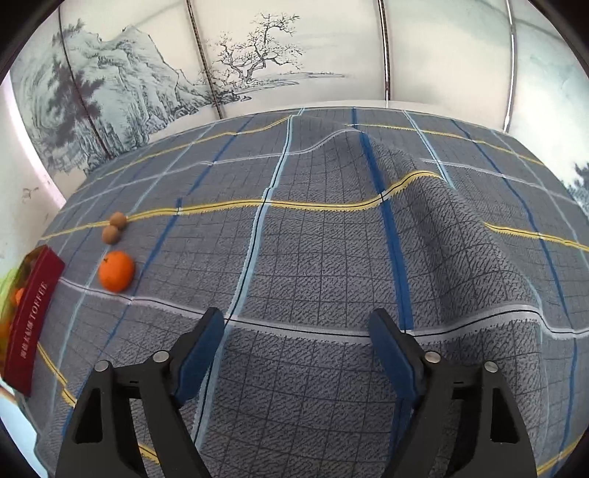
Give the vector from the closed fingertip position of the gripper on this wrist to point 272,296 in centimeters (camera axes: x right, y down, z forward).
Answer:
(-1.5, -0.5, 1.1)

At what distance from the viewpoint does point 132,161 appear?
1.406 feet

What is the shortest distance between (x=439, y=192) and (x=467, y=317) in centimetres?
8.2

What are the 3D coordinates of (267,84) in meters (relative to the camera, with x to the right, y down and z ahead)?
(-0.076, -0.446, 0.499)

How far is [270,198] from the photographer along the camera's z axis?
20.8 cm

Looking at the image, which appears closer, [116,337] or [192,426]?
[192,426]

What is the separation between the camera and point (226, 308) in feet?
0.46

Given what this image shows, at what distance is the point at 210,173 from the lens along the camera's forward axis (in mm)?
268

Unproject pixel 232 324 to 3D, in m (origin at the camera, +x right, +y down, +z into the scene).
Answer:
(-0.039, 0.048, 0.131)

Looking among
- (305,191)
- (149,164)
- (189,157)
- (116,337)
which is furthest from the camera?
(149,164)

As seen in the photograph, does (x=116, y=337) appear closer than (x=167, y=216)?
Yes

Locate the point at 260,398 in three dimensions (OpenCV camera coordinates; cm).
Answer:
(-1.8, 8.0, 10.0)

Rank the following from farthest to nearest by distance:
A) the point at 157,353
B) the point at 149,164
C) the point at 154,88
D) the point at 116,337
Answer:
the point at 154,88 → the point at 149,164 → the point at 116,337 → the point at 157,353

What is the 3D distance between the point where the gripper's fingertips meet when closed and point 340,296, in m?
0.03

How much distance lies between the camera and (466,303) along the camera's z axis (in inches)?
3.47

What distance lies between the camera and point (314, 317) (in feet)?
0.42

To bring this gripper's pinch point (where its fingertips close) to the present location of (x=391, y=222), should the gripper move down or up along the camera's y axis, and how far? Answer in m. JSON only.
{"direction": "up", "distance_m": 0.055}

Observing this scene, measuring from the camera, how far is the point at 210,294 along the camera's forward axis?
14.8cm

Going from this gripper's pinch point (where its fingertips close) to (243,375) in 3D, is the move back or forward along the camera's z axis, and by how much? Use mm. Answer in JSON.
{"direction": "back", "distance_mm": 21}

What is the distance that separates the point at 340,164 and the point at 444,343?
18.5 cm

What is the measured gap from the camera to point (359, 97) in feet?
1.65

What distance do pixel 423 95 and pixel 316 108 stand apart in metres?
0.35

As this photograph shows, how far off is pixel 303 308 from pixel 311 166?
0.16 meters

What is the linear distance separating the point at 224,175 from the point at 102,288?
0.636ft

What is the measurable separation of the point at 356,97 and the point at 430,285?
587mm

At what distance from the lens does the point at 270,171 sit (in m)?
0.24

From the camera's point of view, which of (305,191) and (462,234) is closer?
(462,234)
